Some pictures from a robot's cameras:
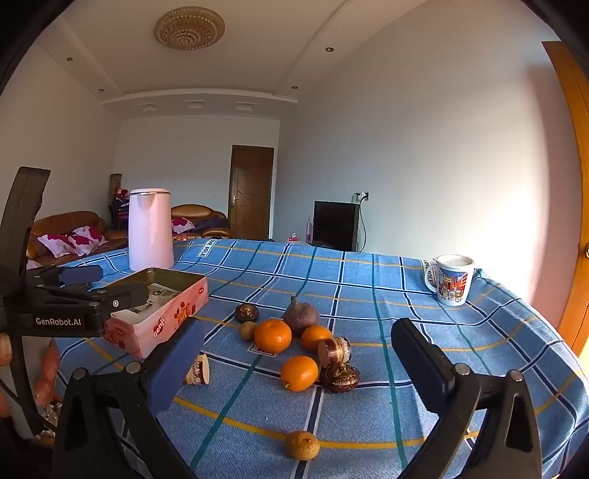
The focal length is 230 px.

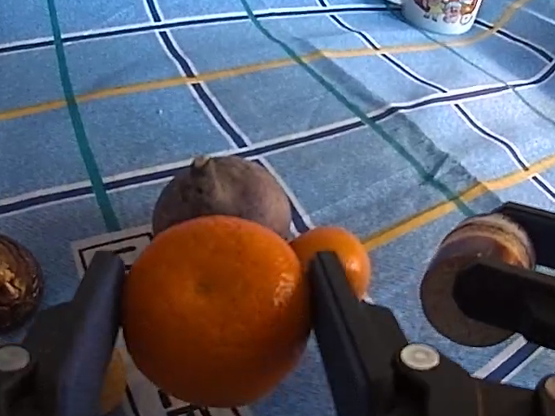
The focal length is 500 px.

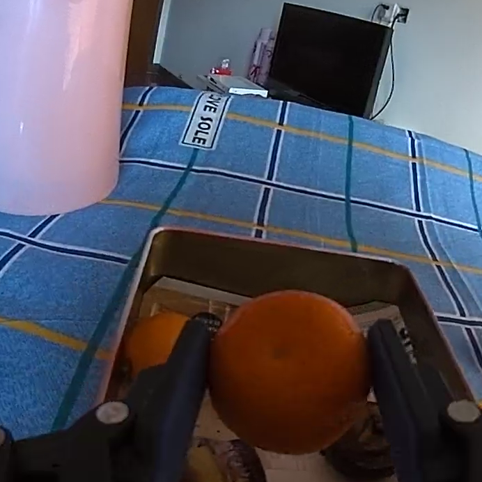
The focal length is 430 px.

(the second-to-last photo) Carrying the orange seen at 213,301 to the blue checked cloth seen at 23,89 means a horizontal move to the left in the frame.
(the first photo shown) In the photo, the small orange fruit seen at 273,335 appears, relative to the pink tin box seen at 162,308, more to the right.
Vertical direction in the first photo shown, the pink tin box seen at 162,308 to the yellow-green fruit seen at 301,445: down.
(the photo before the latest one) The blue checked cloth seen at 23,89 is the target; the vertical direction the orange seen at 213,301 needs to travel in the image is up.
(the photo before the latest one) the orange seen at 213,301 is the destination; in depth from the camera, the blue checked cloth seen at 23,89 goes closer
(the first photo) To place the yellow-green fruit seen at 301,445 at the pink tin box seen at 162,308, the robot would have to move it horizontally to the left in the image.
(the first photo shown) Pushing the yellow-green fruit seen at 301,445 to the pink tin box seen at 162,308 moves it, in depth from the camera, farther
